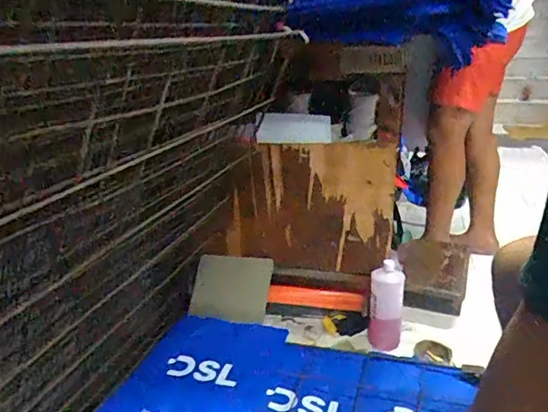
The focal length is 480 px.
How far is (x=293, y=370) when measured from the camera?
90.3 centimetres

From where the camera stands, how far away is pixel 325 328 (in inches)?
53.96

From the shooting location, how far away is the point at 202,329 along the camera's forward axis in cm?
97.9

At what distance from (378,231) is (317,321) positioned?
0.32 m

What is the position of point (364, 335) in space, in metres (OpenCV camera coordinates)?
(0.249, 0.357, 1.325)

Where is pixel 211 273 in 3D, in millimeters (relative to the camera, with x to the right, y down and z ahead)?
(-172, 187, 1327)

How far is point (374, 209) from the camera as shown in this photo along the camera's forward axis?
125.4cm

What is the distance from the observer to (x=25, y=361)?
2.309 ft

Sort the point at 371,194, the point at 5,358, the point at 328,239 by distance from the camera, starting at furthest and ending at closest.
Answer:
the point at 328,239 > the point at 371,194 > the point at 5,358

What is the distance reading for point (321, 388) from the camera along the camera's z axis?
86.9 centimetres

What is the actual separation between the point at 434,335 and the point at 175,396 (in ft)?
2.50

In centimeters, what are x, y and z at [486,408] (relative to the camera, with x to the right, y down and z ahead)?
(19.1, 18.2, 43.2)

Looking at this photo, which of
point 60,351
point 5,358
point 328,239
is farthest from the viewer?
point 328,239

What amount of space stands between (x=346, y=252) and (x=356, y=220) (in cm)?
10.3

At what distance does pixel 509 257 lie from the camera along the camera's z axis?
716mm

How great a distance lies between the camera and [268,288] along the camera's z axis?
1.42 meters

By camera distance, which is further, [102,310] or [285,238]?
[285,238]

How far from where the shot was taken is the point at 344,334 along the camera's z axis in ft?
4.40

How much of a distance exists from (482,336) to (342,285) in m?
0.40

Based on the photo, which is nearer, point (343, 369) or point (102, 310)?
point (102, 310)

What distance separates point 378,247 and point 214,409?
0.70 metres

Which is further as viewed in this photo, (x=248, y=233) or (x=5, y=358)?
(x=248, y=233)

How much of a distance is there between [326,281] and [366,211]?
10.03 inches
